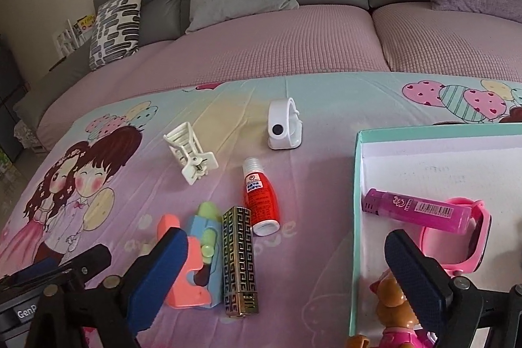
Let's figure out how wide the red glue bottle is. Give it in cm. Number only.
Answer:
2.4
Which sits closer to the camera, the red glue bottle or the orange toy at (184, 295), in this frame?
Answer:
orange toy
